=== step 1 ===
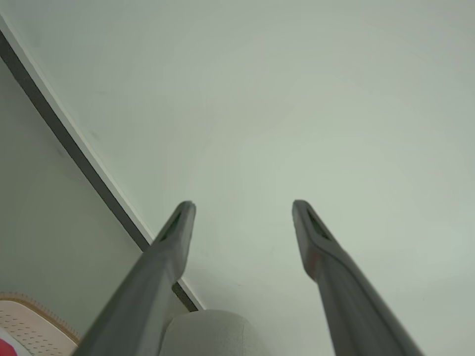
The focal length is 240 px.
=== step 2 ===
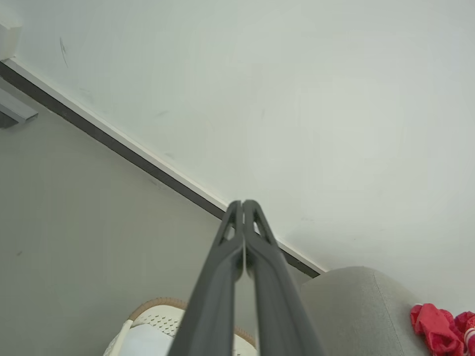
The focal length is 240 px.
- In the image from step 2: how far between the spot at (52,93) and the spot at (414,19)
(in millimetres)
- My estimate is 863 mm.
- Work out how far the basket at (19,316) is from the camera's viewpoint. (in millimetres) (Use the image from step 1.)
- It's roughly 335 mm from the lens.
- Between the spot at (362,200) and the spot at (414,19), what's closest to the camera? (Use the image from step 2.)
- That would be the spot at (414,19).
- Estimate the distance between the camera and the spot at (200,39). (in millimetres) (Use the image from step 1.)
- About 539 mm.
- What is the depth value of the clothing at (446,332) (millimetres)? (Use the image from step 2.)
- 440 mm or so.
